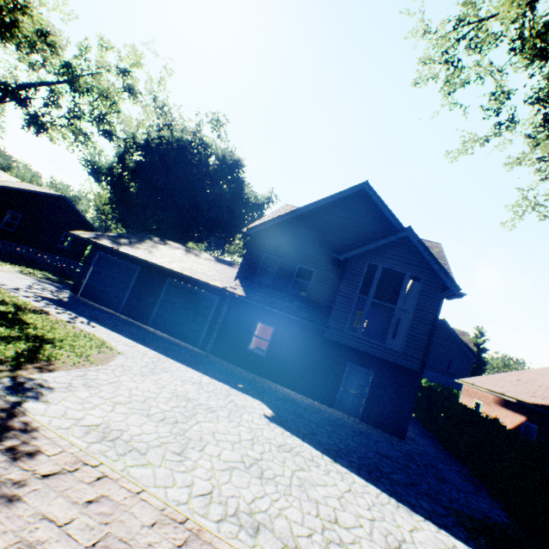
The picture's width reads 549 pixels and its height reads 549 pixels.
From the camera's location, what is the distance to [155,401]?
7044 mm

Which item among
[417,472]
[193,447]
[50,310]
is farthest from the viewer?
[50,310]

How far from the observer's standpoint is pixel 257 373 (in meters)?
13.9

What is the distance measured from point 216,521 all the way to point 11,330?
8.11 metres

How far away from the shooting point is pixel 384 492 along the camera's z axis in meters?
6.76

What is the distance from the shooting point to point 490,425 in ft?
33.8

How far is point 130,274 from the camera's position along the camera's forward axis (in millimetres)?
16740

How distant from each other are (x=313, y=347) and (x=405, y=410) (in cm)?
481

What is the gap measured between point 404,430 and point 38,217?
106 feet

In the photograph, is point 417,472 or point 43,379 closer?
point 43,379

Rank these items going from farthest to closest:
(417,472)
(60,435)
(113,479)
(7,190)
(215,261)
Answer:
(7,190) > (215,261) > (417,472) > (60,435) > (113,479)

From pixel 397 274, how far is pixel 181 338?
11853 millimetres

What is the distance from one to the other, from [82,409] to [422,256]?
41.7 feet

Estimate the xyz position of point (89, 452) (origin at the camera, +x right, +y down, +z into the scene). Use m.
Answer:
(-2.99, 2.86, 4.44)

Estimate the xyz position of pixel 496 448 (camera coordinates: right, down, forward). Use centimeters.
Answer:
(788, 619, 979)

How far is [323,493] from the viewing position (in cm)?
576

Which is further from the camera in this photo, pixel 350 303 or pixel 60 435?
pixel 350 303

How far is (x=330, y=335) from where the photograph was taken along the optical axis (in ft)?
41.0

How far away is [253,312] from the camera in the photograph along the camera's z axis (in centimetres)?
1464

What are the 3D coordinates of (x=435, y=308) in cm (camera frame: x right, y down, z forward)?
(697, 146, 1187)

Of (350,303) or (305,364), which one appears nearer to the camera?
(350,303)

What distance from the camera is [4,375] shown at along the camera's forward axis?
5.71 m

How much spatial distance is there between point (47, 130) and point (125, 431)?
19035 mm
